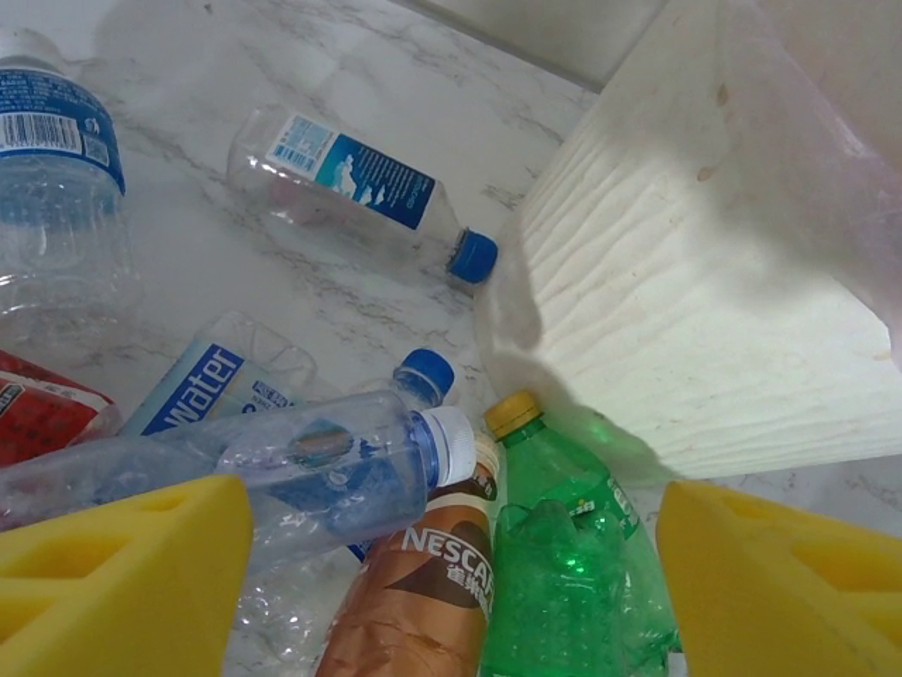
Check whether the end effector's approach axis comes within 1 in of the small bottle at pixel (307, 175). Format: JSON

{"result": false}

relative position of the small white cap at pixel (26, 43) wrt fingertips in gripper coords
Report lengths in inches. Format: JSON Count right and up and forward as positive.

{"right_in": -8.3, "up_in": 2.6, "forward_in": 9.1}

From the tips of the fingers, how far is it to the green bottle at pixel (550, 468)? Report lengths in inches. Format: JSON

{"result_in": 8.4}

